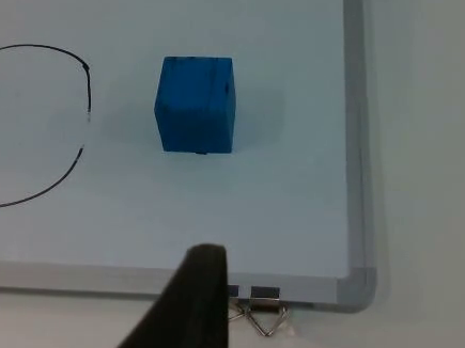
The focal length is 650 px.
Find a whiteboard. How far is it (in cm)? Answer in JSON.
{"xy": [47, 22], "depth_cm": 56.6}
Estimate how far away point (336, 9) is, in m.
0.56
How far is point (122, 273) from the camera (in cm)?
41.3
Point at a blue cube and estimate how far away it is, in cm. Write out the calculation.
Position in the image: (195, 108)
Edge pixels: (194, 57), (194, 152)
Span in the image = 152 - 57 = 95 px
Physical span: about 6.8 cm
Depth = focal length * physical span / span in the image = 650 * 6.8 / 95 = 46.5 cm
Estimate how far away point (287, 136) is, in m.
0.48
